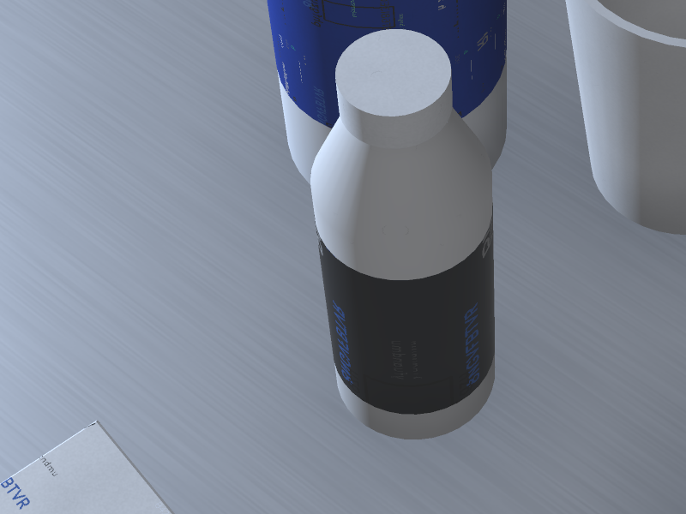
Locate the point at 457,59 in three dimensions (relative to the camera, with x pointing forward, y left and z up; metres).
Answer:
(0.610, -0.035, 0.061)

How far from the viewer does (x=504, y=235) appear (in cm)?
65.5

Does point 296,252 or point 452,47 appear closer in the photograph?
point 452,47

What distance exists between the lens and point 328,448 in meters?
0.611

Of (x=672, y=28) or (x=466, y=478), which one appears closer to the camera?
(x=466, y=478)

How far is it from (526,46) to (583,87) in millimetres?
87

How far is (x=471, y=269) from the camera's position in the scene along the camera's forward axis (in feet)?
1.810

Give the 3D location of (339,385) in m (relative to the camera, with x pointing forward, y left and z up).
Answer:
(0.615, 0.001, -0.040)

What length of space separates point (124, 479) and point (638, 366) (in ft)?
0.582

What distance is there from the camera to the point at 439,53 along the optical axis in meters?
0.513

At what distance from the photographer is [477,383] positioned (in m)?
0.601

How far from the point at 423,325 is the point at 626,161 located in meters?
0.105

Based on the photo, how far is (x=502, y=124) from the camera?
0.667 metres

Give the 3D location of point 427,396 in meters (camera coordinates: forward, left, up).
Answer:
(0.591, -0.025, -0.042)

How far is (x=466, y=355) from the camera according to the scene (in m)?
0.583

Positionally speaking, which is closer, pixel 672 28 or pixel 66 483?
pixel 66 483

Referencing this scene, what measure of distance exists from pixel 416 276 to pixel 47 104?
213 millimetres

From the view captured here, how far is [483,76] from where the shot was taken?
0.628 meters

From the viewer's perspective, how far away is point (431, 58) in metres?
0.513

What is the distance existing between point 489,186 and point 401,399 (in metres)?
0.084

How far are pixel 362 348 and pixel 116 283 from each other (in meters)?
0.113

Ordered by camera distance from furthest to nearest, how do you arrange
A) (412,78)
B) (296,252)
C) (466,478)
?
(296,252) > (466,478) > (412,78)

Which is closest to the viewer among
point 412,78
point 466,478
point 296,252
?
point 412,78
